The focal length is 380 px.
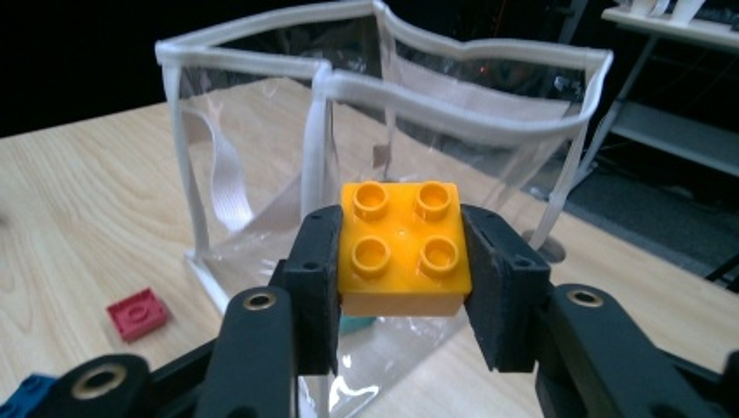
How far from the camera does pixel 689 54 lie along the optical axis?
1.490 meters

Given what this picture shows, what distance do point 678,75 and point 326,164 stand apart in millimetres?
1967

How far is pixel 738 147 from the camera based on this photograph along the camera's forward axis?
1.456m

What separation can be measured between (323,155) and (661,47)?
6.260ft

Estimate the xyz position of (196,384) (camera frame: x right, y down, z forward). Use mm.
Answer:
(-29, 29, 63)

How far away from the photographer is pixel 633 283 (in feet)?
1.216

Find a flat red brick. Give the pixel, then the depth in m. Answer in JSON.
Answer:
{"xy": [138, 312], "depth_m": 0.280}

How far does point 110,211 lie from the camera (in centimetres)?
37.5

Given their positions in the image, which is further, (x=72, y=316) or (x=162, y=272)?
(x=162, y=272)

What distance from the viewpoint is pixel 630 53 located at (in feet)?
5.211

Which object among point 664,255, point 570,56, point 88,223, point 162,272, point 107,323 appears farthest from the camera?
point 664,255

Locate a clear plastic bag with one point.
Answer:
(366, 131)

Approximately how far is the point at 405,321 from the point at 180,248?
21.4cm

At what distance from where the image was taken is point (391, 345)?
290mm

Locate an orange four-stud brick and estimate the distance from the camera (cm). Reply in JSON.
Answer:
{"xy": [401, 246], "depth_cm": 9.7}

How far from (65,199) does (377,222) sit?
421 mm

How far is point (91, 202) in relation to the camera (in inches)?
15.08

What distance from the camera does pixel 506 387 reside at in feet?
0.896

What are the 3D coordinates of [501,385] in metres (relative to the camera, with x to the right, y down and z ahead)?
(0.096, 0.129, 0.274)

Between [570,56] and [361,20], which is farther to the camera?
[361,20]
